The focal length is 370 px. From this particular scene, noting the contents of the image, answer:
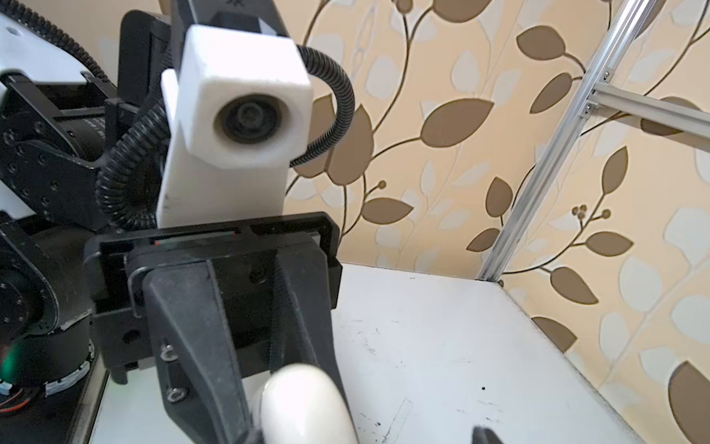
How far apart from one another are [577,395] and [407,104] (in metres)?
0.534

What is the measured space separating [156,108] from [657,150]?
0.758 m

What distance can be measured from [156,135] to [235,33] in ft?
0.195

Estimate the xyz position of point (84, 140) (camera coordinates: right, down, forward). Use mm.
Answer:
(-156, -44, 221)

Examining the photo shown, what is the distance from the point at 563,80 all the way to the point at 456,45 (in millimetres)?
256

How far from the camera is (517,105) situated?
71.4 cm

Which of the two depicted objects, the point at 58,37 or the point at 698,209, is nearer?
the point at 58,37

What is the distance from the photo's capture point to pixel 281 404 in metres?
0.089

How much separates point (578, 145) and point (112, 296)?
2.763ft

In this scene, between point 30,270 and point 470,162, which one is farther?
point 470,162

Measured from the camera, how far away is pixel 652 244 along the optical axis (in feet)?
1.937

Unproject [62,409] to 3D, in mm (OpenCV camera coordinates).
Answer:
(-239, 145, 302)

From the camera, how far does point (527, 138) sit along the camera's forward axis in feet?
2.483

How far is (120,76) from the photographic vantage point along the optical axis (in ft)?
0.683

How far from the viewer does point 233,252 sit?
0.144 metres

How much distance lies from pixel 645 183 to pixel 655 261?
0.424 ft

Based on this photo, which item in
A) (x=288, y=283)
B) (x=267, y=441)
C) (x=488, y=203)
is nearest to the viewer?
(x=267, y=441)

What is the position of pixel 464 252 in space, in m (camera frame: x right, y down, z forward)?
(0.263, 0.069, 0.852)

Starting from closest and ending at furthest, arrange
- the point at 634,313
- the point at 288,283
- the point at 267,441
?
the point at 267,441 → the point at 288,283 → the point at 634,313

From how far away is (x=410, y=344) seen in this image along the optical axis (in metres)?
0.536

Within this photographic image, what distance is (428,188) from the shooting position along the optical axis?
2.430 feet

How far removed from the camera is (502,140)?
2.428 feet

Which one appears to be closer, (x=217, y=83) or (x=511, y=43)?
(x=217, y=83)
